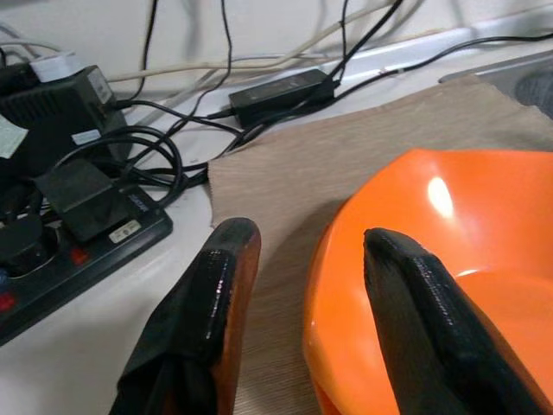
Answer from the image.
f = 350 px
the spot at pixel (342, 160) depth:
35 cm
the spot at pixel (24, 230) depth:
27 cm
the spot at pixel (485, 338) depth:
6 cm
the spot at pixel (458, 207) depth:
22 cm
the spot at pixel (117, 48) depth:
43 cm
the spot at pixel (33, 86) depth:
36 cm
